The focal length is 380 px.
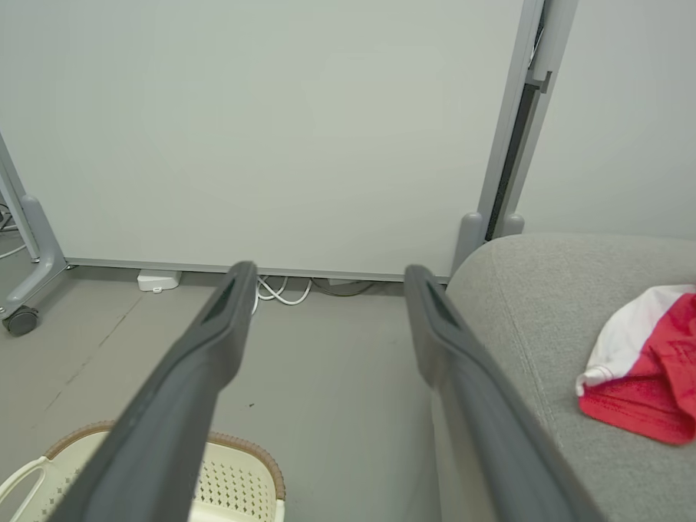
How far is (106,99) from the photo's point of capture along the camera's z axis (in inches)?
25.48

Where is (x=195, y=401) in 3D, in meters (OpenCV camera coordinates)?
(-0.028, 0.025, 0.067)

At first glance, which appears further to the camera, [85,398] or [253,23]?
[85,398]

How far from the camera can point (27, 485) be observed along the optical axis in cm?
53.1

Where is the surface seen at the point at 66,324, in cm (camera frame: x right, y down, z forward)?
(-61.8, 13.9, 78.8)

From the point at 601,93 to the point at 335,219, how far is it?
50.1 cm

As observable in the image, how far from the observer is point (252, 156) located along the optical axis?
2.286 ft

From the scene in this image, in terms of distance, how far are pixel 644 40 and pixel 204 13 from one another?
679mm

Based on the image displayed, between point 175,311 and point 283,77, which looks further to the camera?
point 175,311

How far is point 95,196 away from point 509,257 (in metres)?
0.800

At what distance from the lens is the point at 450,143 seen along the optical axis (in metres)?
0.668

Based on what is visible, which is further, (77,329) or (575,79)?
(77,329)

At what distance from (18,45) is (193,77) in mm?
317

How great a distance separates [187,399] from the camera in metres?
0.065

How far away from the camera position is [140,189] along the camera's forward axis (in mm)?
749

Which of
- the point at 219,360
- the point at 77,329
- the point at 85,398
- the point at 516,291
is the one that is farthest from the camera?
the point at 77,329

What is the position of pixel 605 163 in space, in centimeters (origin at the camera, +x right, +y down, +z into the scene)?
(45.8, -17.4, 67.0)

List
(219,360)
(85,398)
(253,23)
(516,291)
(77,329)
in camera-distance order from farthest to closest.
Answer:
1. (77,329)
2. (85,398)
3. (253,23)
4. (516,291)
5. (219,360)

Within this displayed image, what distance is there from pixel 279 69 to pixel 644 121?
615 millimetres

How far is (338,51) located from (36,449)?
31.27 inches

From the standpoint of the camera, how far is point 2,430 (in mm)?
580

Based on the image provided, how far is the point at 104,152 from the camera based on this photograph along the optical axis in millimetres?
706

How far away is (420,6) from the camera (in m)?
0.552
